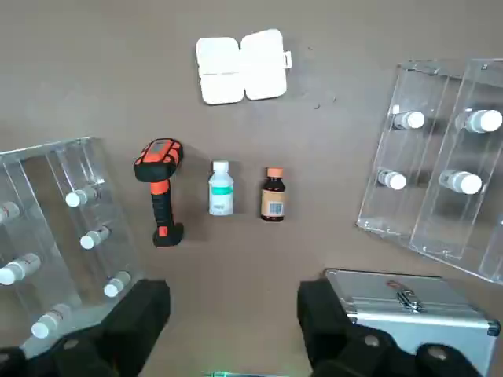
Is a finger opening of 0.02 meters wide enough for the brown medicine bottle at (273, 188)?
No
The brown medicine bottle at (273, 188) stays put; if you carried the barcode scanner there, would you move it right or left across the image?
Right
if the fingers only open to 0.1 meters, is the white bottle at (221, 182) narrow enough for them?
Yes
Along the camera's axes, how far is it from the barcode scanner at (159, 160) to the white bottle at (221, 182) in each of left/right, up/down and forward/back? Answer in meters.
Right by 0.098 meters, down by 0.035 meters, forward by 0.046 meters
